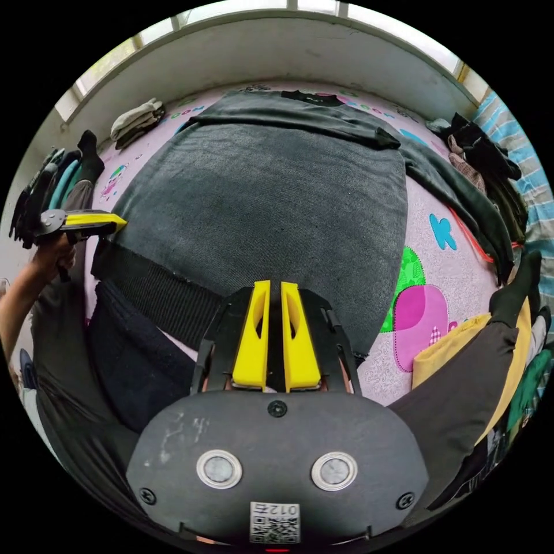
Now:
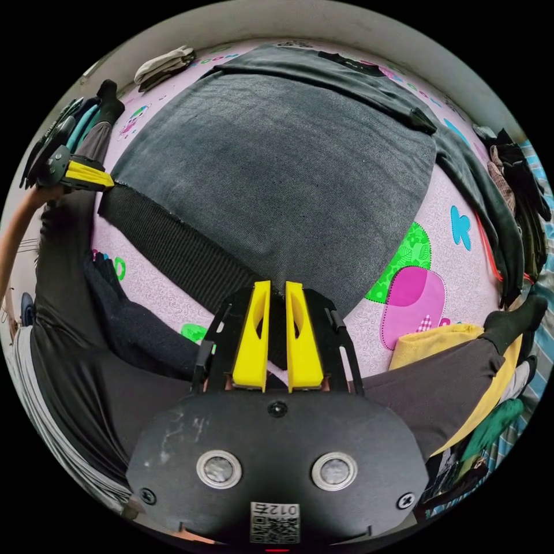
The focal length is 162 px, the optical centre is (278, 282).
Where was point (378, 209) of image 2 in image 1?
[375, 234]
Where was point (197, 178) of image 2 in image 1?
[197, 235]
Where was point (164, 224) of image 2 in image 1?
[168, 286]
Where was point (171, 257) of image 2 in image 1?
[181, 320]
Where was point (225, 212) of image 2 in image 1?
[233, 267]
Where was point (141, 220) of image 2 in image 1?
[142, 282]
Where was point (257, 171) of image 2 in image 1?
[256, 222]
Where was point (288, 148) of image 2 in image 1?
[281, 195]
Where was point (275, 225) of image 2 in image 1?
[286, 273]
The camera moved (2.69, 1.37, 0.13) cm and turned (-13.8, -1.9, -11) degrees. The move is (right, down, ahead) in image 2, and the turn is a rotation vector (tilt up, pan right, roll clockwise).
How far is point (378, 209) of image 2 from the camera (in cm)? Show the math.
In image 1: (375, 234)
Lens distortion: too large to triangulate
Depth ~ 18.8 cm
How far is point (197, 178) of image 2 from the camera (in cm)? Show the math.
In image 1: (197, 235)
Lens distortion: too large to triangulate
Depth ~ 19.6 cm
